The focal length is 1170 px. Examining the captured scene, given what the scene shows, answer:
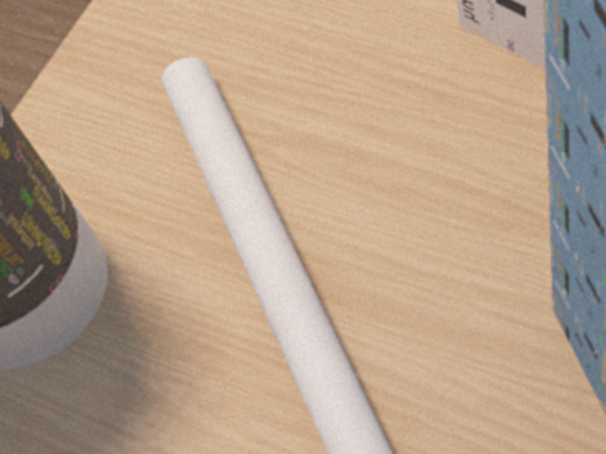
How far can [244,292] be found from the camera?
570mm

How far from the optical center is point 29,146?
51.7 centimetres

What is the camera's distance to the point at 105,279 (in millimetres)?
587

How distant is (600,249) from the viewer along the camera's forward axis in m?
0.396

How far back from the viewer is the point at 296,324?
528 millimetres

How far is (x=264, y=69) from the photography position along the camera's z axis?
2.088 ft

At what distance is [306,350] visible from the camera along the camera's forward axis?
52.0 centimetres

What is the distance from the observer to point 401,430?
0.520 meters

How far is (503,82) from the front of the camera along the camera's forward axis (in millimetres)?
602
